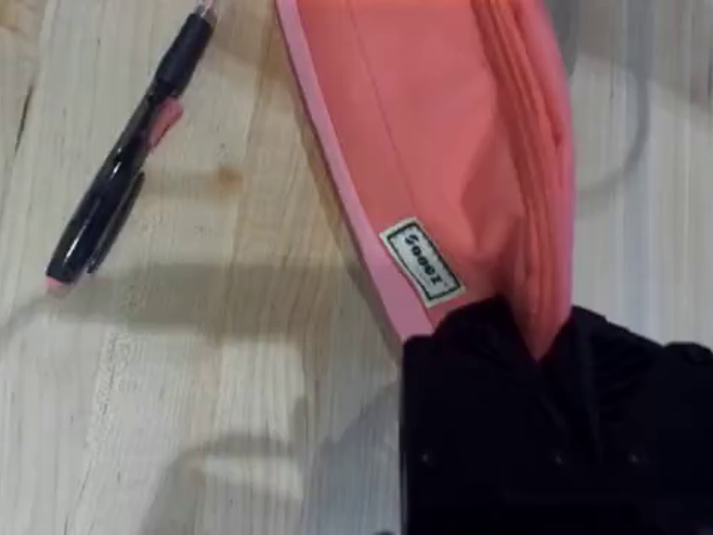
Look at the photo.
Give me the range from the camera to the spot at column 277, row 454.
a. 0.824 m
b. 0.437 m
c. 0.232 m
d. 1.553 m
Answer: c
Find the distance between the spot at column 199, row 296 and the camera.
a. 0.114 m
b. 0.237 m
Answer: b
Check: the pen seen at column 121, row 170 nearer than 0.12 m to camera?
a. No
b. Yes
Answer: a
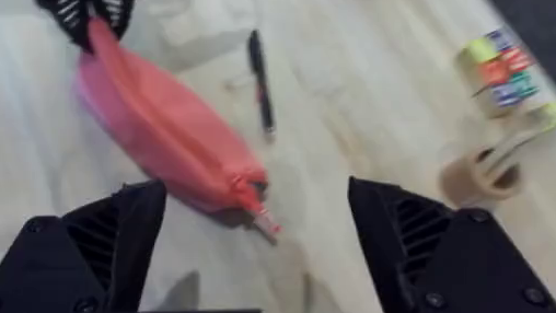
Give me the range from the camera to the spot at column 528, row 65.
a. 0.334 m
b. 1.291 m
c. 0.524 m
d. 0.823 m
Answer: c
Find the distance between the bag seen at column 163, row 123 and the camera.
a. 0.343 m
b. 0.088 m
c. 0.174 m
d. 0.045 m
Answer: a
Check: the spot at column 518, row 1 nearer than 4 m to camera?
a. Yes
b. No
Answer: a
